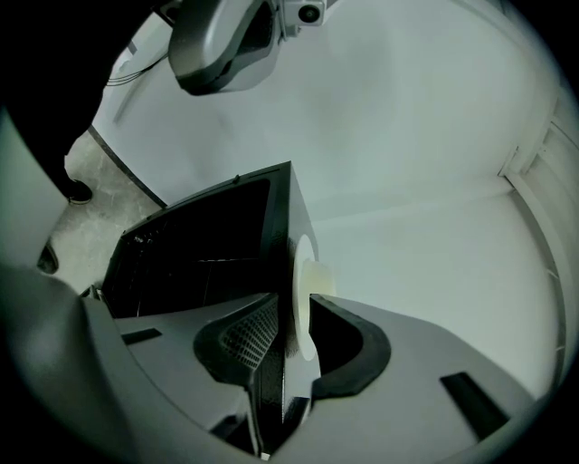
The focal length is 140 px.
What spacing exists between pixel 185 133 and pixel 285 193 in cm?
57.1

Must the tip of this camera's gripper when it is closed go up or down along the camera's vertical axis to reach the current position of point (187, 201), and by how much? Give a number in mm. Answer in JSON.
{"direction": "up", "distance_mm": 122}

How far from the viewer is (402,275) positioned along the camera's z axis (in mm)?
498

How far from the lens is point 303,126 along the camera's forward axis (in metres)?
0.430

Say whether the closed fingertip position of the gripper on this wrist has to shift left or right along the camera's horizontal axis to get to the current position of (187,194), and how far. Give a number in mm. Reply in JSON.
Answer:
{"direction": "left", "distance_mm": 585}

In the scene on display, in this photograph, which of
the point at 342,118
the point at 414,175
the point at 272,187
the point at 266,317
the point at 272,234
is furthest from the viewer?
the point at 414,175

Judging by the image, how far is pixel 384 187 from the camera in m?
0.590

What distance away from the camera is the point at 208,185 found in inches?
24.38

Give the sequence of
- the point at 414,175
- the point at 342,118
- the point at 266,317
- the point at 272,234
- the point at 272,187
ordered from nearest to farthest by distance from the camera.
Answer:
the point at 266,317
the point at 272,234
the point at 272,187
the point at 342,118
the point at 414,175

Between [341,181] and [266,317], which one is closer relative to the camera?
[266,317]

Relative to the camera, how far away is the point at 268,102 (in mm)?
365

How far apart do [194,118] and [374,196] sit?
34.26 inches

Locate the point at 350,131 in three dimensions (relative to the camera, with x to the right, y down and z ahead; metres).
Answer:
(0.223, -0.371, 0.431)

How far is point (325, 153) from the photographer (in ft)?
1.663

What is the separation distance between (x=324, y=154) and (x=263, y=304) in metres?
0.574

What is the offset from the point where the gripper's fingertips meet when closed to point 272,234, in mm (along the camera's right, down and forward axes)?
(-15, -48, 53)

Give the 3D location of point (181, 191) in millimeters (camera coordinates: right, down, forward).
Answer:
(-632, -220, 649)

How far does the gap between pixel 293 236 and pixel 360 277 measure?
534mm

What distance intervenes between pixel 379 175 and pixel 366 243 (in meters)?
0.329

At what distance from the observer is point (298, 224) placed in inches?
8.09

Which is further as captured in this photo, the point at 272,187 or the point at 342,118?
the point at 342,118

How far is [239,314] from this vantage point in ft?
0.221

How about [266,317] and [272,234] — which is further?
[272,234]

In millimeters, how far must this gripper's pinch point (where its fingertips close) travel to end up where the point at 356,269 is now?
576

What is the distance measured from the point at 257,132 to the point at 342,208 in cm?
55.4

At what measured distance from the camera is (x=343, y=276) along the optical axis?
58.4 cm

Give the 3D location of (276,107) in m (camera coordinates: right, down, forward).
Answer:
(-0.052, -0.423, 0.379)
